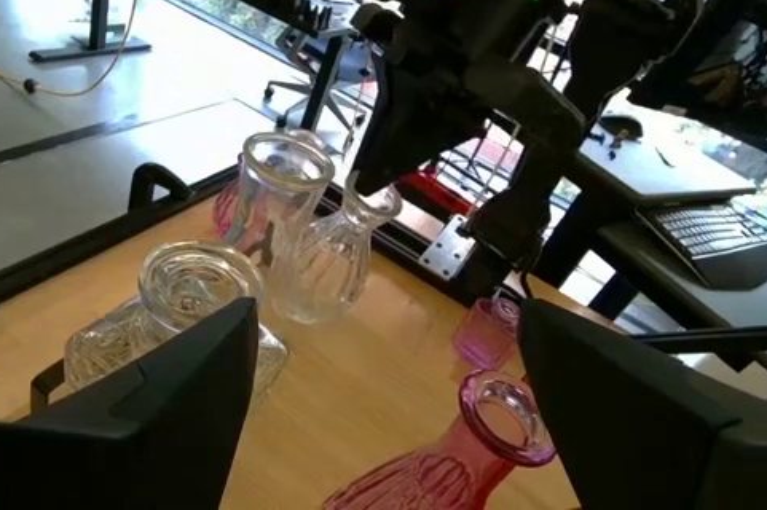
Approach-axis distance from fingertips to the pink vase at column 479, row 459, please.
3.8 centimeters

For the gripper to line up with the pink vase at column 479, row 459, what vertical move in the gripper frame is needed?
down 7.6 centimeters

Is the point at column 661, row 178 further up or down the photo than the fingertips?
up

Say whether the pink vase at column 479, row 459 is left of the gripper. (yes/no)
no

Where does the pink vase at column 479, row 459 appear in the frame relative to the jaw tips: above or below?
below

